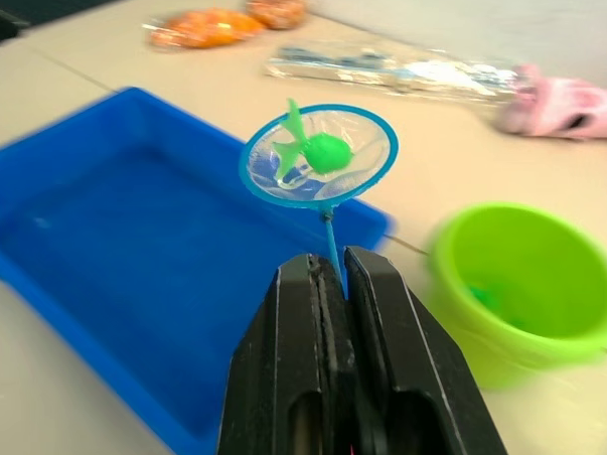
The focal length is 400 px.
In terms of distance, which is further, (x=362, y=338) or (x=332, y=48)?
(x=332, y=48)

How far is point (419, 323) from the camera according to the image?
65 mm

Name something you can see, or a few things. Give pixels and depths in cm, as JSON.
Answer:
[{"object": "green toy fish", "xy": [316, 150], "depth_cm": 18.4}]

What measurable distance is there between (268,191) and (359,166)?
1.70 inches

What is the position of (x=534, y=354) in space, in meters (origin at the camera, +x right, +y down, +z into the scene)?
(0.114, 0.063, 0.191)

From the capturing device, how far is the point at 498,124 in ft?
1.585

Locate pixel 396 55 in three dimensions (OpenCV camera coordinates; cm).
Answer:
(13.3, -24.7, 56.3)

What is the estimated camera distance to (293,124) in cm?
19.6

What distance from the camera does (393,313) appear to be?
6.6cm

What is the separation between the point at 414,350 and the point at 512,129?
0.489 meters

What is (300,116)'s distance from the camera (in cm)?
20.3

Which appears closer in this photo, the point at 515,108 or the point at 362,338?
the point at 362,338

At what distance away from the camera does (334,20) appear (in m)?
0.679

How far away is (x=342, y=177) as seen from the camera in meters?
0.178

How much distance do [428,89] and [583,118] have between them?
0.184 m

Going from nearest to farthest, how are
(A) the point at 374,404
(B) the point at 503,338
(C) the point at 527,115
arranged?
(A) the point at 374,404
(B) the point at 503,338
(C) the point at 527,115

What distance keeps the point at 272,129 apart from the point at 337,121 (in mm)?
33

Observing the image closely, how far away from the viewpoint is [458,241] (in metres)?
0.237
